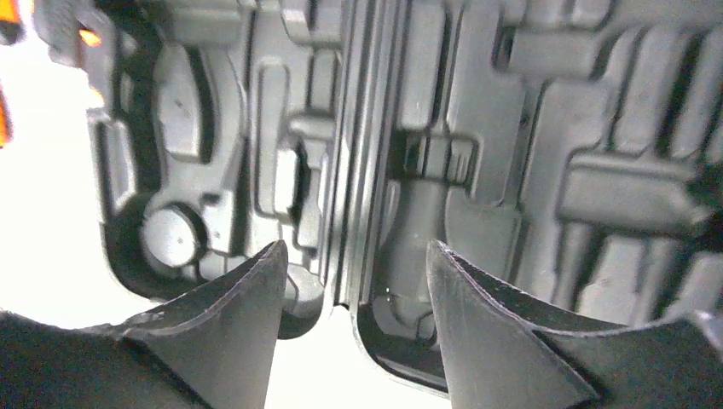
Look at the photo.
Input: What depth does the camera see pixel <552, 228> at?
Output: 14.7 centimetres
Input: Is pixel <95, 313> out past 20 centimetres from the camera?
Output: Yes
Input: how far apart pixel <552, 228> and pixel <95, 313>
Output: 30.4 centimetres
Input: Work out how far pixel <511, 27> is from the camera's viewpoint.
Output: 15.0 centimetres
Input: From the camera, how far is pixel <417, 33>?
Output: 14.8 centimetres
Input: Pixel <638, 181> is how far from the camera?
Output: 14.1 centimetres
